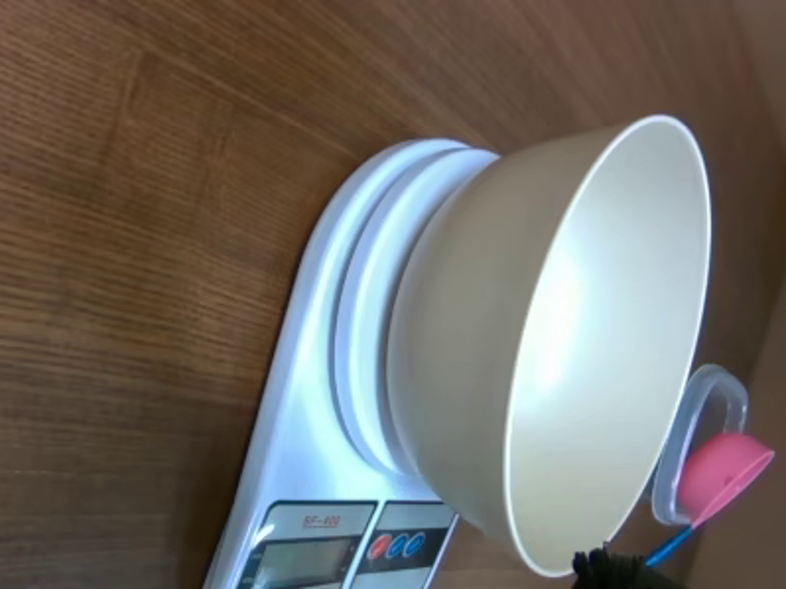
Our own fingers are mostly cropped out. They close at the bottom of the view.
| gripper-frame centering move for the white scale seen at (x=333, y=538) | Right: 1.6 cm, down: 11.8 cm. |
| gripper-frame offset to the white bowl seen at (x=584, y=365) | Right: 13.6 cm, down: 6.5 cm, forward: 20.0 cm. |
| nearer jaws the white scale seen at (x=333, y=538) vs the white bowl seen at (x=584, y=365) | The white scale. |
